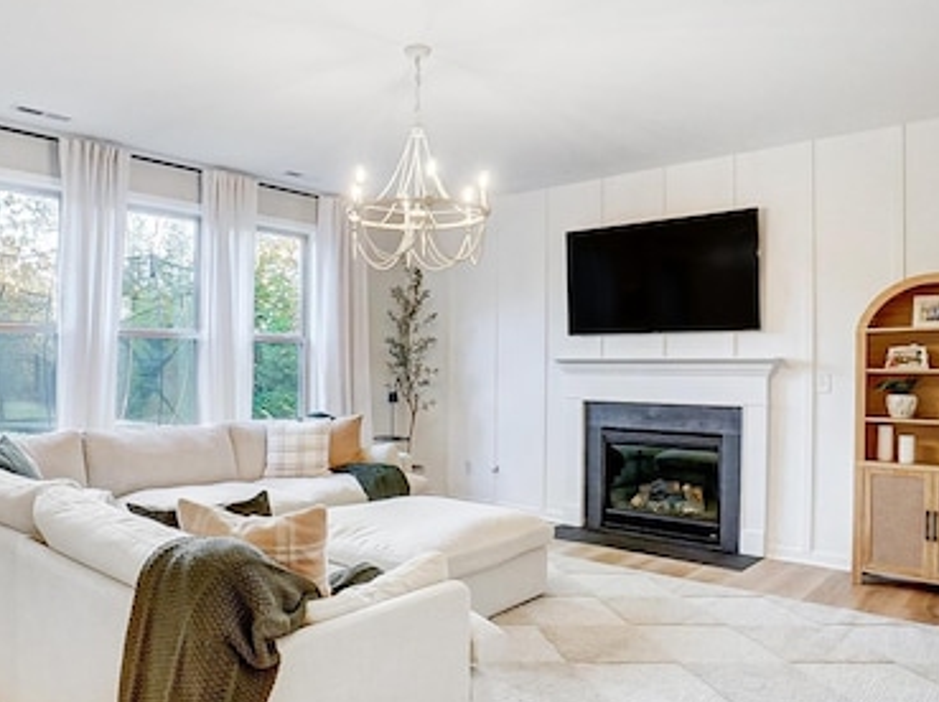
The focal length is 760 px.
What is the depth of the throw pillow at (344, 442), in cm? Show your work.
Edge pixels: (345, 416), (346, 465)
True size: about 34.3 cm
Size in pixels = sqrt((346 - 345)^2 + (465 - 416)^2) = 49 px
Depth = focal length * true size / size in pixels = 760 * 34.3 / 49 = 532.0 cm
